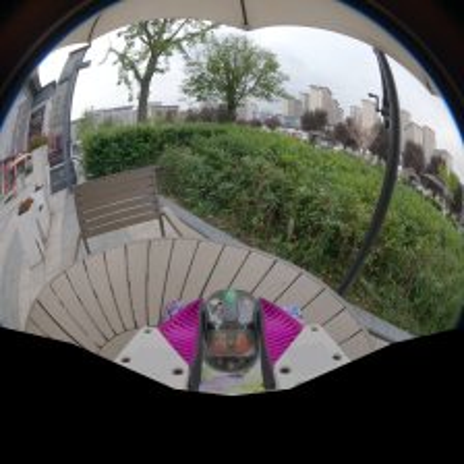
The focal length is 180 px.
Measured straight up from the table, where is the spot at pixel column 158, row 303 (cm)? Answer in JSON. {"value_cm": 0.0}
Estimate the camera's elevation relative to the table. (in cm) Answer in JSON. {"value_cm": 30.6}
